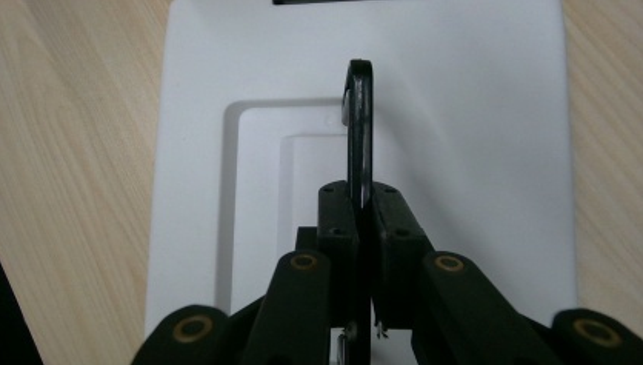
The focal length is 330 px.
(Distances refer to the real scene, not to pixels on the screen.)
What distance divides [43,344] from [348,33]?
0.730ft

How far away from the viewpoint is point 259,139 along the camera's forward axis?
14.7 cm

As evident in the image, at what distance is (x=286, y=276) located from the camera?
67mm

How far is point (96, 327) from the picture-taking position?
0.573 ft

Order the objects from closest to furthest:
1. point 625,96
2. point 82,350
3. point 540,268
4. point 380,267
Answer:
point 380,267
point 540,268
point 625,96
point 82,350

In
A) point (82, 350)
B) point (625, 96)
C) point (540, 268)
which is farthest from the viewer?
point (82, 350)

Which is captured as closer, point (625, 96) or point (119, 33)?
point (625, 96)

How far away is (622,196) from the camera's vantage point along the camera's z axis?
0.488ft

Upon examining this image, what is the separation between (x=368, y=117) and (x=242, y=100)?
0.244ft

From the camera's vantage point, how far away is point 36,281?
18.1 cm

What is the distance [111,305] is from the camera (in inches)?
6.88

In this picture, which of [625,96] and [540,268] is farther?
[625,96]

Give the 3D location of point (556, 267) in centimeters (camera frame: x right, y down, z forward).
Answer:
(9.2, 3.3, 12.9)

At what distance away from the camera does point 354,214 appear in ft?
0.289

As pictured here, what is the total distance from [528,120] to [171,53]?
157 mm

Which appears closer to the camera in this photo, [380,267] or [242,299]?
[380,267]

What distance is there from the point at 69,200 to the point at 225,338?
0.583 ft

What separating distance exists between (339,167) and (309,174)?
14mm

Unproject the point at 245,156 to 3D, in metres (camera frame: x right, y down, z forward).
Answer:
(-0.033, -0.011, 0.147)

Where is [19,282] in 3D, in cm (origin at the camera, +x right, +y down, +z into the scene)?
(-16.6, 5.5, 18.2)

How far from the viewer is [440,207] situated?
0.136 meters

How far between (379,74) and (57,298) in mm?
202

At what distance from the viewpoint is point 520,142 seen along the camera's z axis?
133mm
